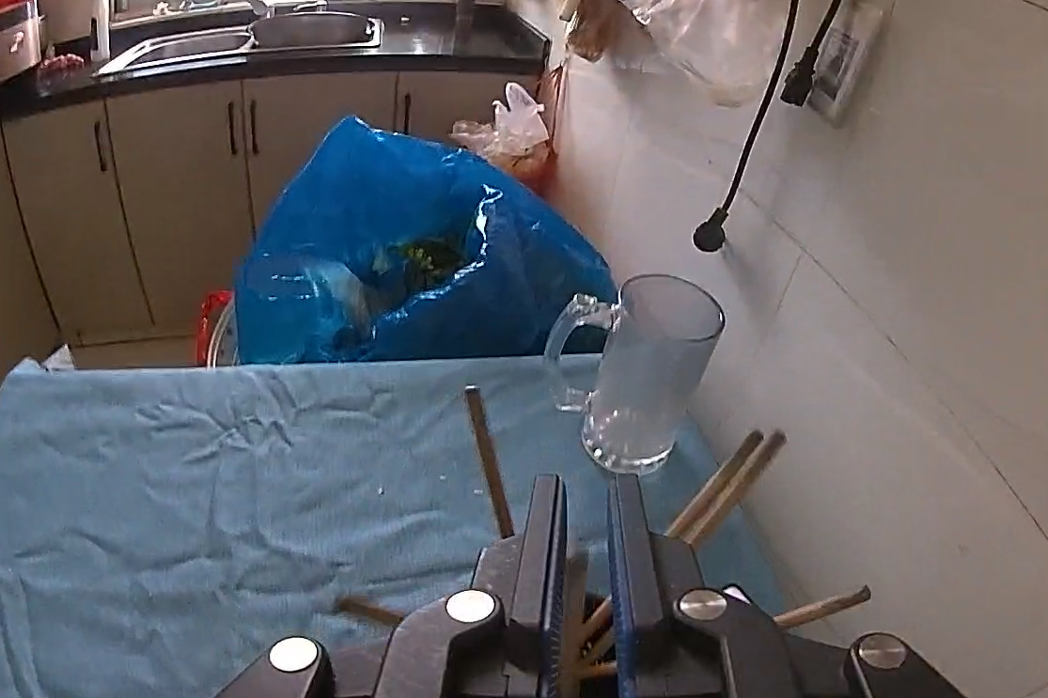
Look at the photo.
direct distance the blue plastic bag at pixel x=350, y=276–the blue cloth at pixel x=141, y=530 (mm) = 438
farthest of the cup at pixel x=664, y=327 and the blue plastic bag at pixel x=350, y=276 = blue plastic bag
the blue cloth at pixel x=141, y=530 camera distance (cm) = 32.0
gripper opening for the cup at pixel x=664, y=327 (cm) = 11.9
